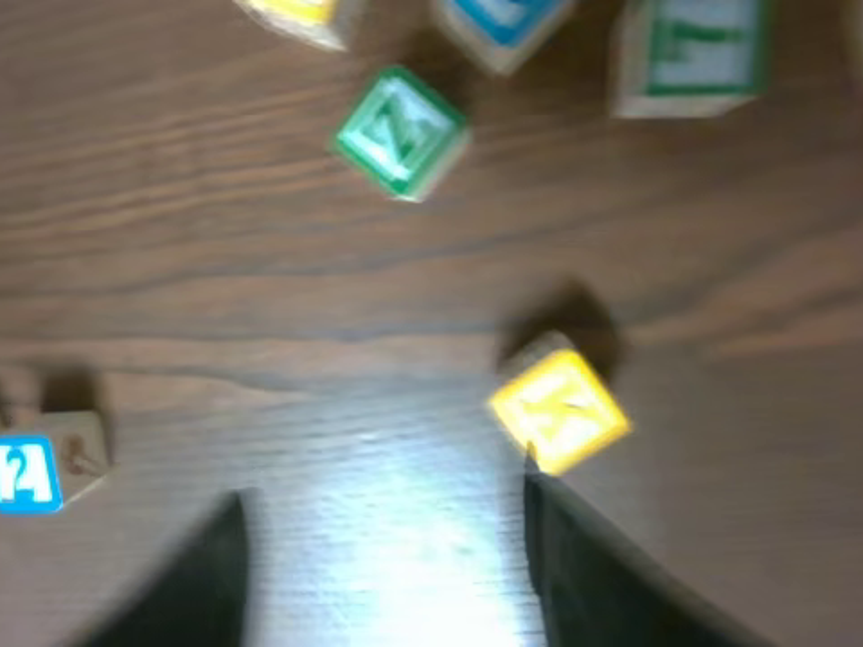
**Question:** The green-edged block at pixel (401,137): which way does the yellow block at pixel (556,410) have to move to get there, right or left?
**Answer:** Left

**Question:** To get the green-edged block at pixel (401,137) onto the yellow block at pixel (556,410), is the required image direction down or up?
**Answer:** Down

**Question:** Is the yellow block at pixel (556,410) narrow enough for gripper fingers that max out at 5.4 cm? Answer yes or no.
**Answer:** Yes

